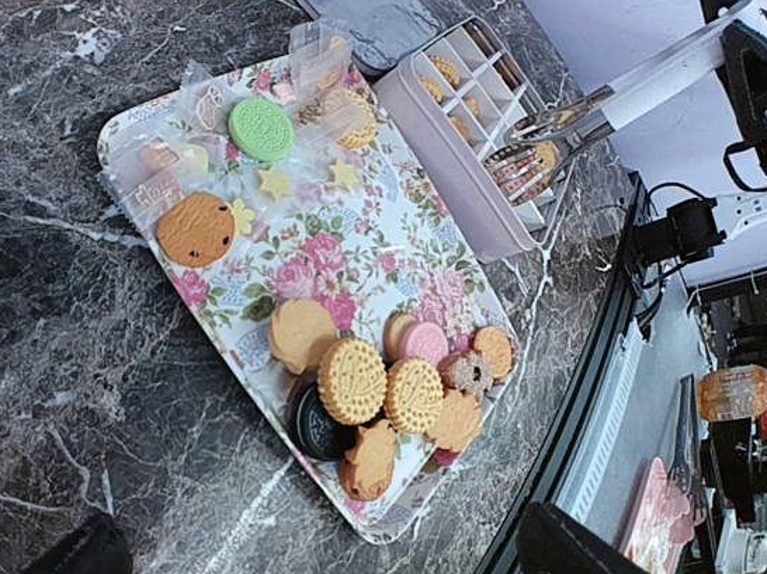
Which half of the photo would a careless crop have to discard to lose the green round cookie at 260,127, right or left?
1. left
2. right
1

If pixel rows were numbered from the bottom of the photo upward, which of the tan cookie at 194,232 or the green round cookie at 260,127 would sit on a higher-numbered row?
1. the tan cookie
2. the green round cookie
2

